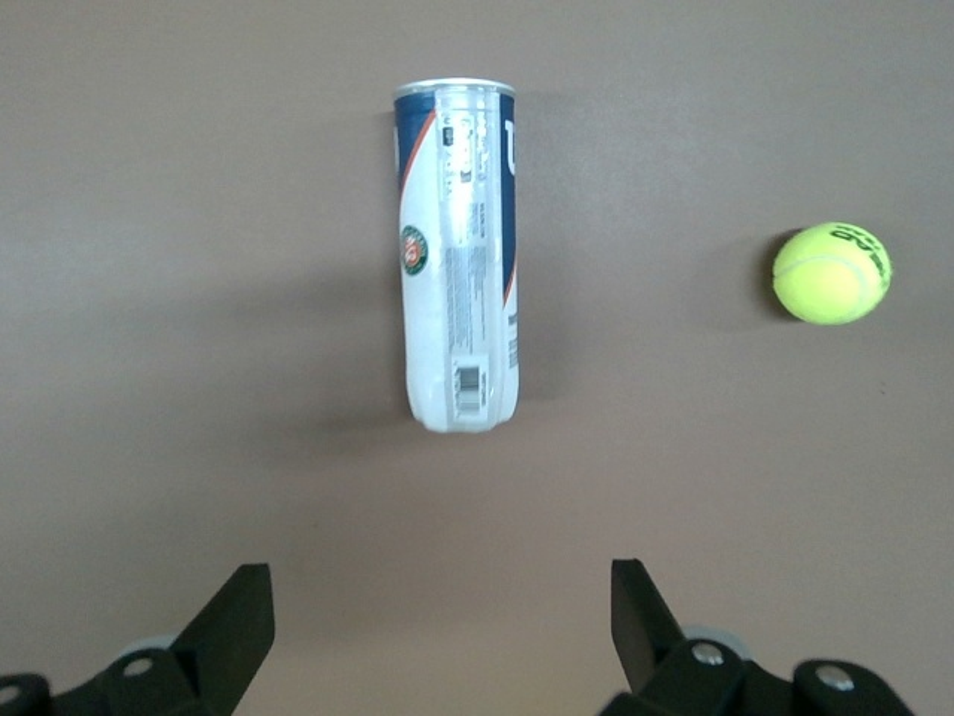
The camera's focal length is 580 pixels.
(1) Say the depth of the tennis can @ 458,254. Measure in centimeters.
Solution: 34 centimeters
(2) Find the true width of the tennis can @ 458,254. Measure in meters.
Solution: 0.07 meters
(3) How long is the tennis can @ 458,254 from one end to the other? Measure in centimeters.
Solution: 21 centimeters
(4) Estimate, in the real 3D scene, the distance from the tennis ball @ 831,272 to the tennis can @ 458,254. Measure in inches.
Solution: 9 inches
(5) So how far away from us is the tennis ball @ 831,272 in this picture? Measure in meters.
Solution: 0.36 meters
